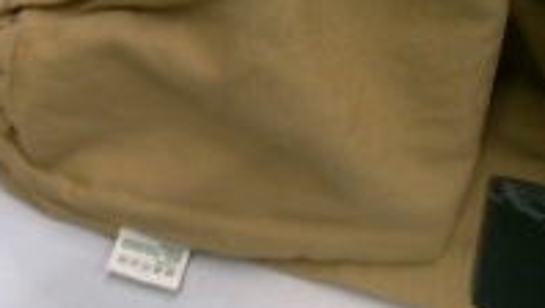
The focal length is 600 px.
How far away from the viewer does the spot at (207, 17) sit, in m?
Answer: 0.167 m
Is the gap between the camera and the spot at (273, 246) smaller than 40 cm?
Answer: Yes
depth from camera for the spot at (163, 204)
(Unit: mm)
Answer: 194 mm
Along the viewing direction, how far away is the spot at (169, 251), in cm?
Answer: 20.4 cm
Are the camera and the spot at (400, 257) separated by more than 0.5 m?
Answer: No
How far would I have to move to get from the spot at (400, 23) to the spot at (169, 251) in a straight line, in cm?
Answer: 10.3 cm
